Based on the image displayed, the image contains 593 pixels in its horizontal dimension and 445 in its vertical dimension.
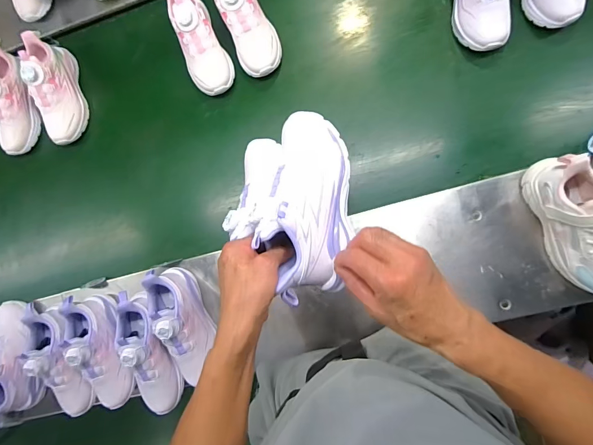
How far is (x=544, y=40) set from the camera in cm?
67.6

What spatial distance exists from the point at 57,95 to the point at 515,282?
0.96 meters

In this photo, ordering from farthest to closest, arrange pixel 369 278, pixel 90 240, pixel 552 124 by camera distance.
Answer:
pixel 90 240 > pixel 552 124 > pixel 369 278

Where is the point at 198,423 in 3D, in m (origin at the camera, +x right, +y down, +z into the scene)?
(-0.099, 0.202, 0.350)

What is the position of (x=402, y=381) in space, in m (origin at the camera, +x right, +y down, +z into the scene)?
(0.109, 0.165, 0.375)

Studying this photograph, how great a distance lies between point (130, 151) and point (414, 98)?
1.964 feet

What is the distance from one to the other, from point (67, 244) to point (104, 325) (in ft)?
0.78

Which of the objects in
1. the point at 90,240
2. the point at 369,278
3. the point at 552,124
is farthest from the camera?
the point at 90,240

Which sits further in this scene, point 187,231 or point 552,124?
point 187,231

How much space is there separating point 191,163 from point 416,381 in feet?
1.97

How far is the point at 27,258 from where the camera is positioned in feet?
2.58

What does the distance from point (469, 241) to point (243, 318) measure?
0.46 metres

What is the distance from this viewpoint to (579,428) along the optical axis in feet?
1.02

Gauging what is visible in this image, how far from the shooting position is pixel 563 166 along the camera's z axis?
56.2cm

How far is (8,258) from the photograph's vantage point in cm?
80.0

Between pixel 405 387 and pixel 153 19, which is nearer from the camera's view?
pixel 405 387

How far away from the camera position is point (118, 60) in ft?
2.60

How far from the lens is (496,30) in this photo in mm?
646

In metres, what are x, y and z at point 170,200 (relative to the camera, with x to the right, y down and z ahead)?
(-0.283, -0.049, 0.774)

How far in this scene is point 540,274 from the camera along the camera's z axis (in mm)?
626

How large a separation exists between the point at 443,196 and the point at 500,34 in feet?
0.99

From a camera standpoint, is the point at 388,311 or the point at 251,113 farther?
the point at 251,113

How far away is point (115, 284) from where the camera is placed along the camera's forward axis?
73.3 centimetres
